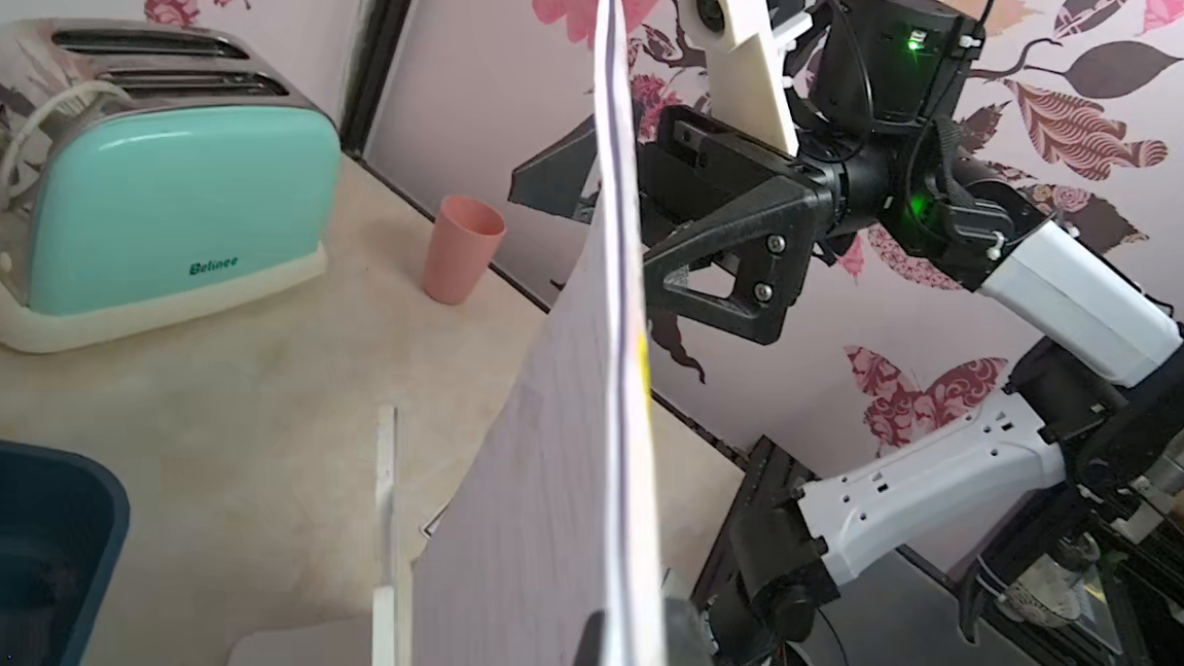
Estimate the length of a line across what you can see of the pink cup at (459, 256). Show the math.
True span ≈ 12.0 cm
Endpoints: (443, 303), (479, 201)
Span in pixels = sqrt((479 - 443)^2 + (303 - 201)^2) = 108 px
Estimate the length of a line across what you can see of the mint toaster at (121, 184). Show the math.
True span ≈ 24.2 cm
Endpoints: (116, 336), (128, 22)
Span in pixels = sqrt((128 - 116)^2 + (336 - 22)^2) = 314 px
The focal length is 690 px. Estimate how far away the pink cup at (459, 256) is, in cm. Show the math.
Distance from the camera = focal length * true span / span in pixels = 690 * 12.0 / 108 = 76.7 cm
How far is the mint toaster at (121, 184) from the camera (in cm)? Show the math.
Distance from the camera = focal length * true span / span in pixels = 690 * 24.2 / 314 = 53.2 cm
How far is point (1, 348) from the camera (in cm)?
52.3
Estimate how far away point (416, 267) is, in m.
0.846
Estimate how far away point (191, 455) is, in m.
0.529
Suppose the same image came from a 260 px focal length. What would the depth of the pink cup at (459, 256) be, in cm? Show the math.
Distance from the camera = focal length * true span / span in pixels = 260 * 12.0 / 108 = 28.9 cm
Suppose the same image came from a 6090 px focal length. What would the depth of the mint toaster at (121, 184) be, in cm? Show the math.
Distance from the camera = focal length * true span / span in pixels = 6090 * 24.2 / 314 = 469.4 cm
